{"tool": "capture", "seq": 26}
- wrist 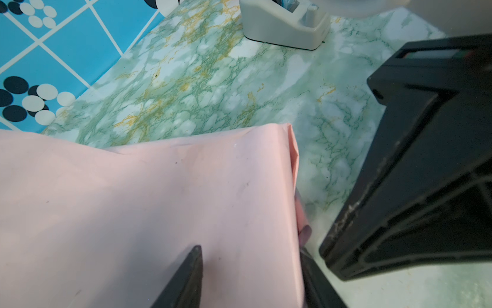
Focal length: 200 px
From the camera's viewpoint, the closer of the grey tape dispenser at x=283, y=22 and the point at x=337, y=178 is the point at x=337, y=178.
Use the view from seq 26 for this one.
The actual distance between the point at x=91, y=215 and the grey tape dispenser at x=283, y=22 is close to 0.259 m.
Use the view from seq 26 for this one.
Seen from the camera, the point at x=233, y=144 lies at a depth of 0.115 m.
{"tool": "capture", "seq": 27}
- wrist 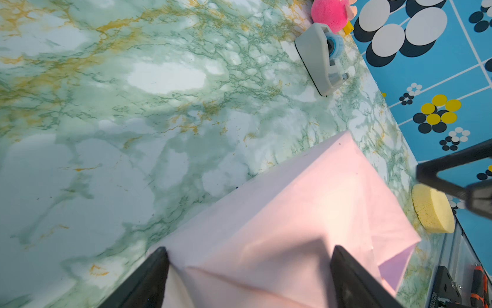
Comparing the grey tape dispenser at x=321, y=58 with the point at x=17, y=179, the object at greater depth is the grey tape dispenser at x=321, y=58.
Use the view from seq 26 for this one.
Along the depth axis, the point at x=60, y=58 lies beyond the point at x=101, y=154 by 0.191 m.
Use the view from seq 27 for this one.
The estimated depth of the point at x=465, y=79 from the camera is 0.449 m.
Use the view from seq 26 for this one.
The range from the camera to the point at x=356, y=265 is 0.088 m.
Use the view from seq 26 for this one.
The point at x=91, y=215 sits 0.113 m from the camera.
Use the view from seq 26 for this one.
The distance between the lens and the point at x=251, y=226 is 0.092 m.
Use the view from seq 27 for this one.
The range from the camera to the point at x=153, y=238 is 0.170 m.
